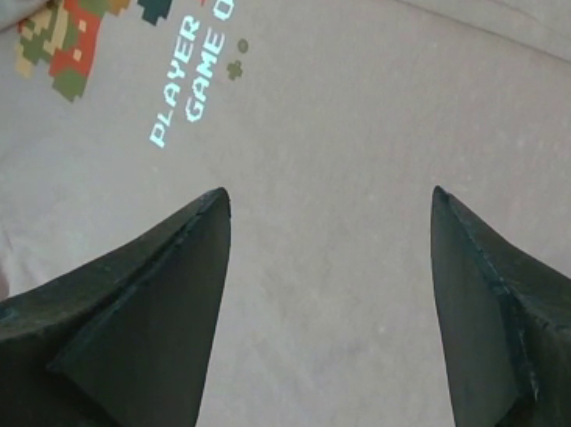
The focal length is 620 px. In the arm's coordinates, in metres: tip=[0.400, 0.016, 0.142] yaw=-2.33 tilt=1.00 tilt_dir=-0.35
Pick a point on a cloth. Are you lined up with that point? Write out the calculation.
Cloth: pixel (348, 7)
Where the gripper would land, going straight down: (497, 175)
Gap right in the image ≈ -0.073 m
Gap up in the image ≈ 0.078 m
Image right, in the arm's axes = (cos(yaw), sin(yaw)) = (cos(-2.33), sin(-2.33)) = (-0.688, -0.725)
Image up, in the arm's axes = (-sin(yaw), cos(yaw)) = (0.725, -0.688)
Move = gap right × image right + gap up × image up = -0.073 × (-0.688, -0.725) + 0.078 × (0.725, -0.688) = (0.107, -0.001) m
New position = tip + move = (0.400, 0.016) + (0.107, -0.001) = (0.507, 0.015) m
Length of the move = √(0.107² + (-0.001)²) = 0.107 m
Lined up (within 0.02 m)? 0.107 ≥ 0.02, so no
